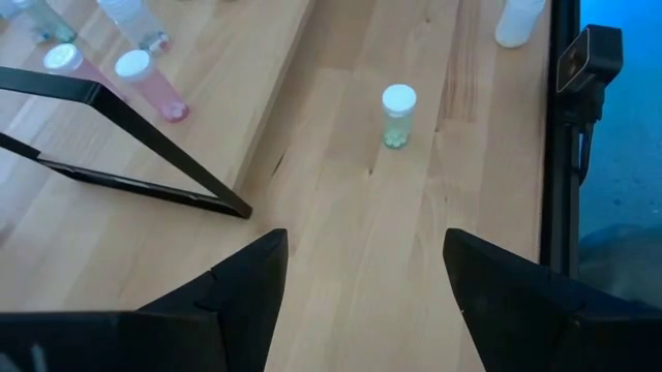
The white-topped bottle at (398, 97) is approximately 0.9 in in width.
From the camera's viewpoint, the farther of the white-topped bottle at (398, 97) and the black frame rail at (86, 92) is the white-topped bottle.
